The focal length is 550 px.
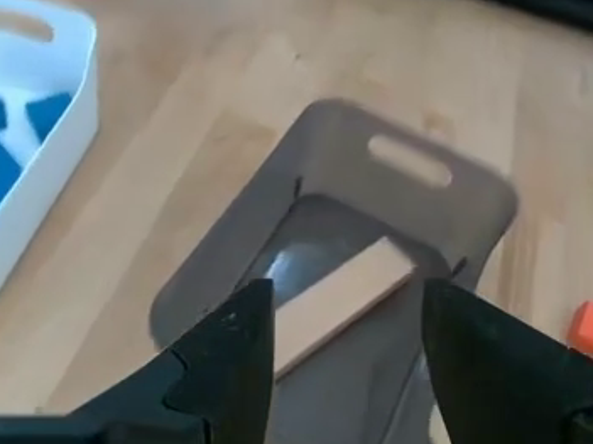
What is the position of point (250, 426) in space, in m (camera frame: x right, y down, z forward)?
(-0.007, 0.030, 0.081)

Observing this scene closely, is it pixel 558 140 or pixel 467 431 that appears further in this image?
pixel 558 140

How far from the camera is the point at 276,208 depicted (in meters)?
0.36

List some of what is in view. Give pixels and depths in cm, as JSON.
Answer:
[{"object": "tan bar", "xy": [340, 299], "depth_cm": 33.4}]

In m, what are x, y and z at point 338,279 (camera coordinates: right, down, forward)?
(0.026, 0.035, 0.340)

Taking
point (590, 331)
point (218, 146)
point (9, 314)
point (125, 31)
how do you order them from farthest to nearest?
point (125, 31), point (218, 146), point (590, 331), point (9, 314)

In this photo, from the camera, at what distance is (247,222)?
1.063 ft

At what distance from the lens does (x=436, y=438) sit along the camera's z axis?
306 millimetres

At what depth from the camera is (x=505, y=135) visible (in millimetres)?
465

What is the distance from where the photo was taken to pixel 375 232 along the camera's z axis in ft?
1.26

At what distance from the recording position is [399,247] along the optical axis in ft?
1.25

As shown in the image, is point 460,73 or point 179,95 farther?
point 460,73

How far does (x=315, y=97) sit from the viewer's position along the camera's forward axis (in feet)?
1.50

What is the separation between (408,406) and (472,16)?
1.379 feet

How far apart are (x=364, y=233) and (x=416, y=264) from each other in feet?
0.14

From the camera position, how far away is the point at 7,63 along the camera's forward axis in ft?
1.27

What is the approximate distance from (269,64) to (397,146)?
0.17 meters

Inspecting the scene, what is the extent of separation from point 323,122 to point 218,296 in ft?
0.41
